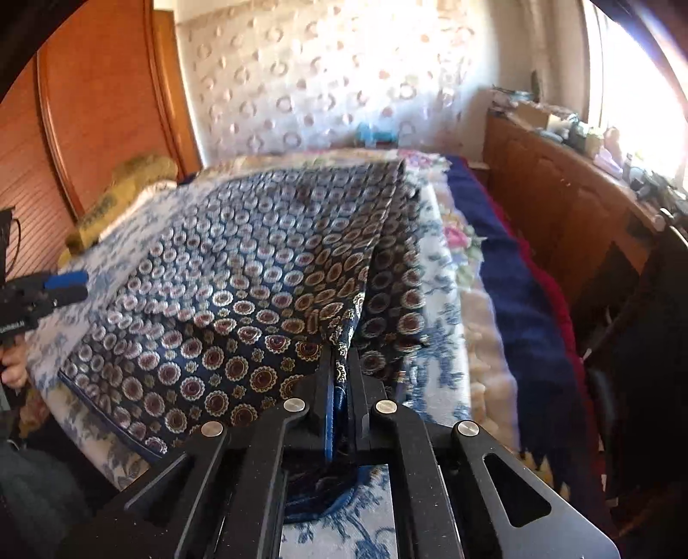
Any idea how far the spot at pixel [152, 419] is from the spot at pixel [331, 365] (inches)? Tell me briefly. -> 5.3 inches or so.
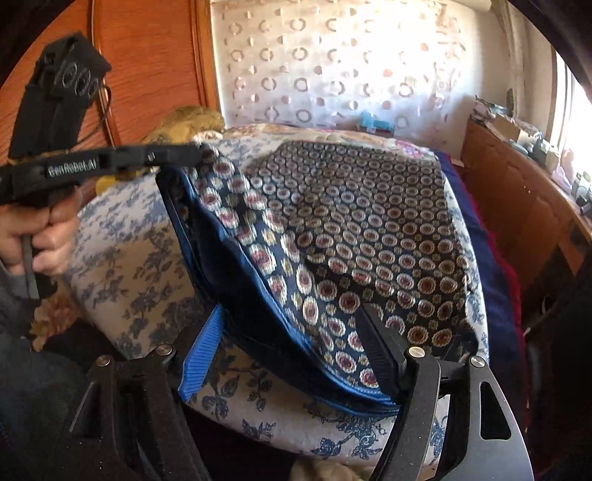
Any idea how far the spot at pixel [274, 315] is from the spot at pixel [218, 367] (inches)? Tell me briefly. -> 2.9 inches or so.
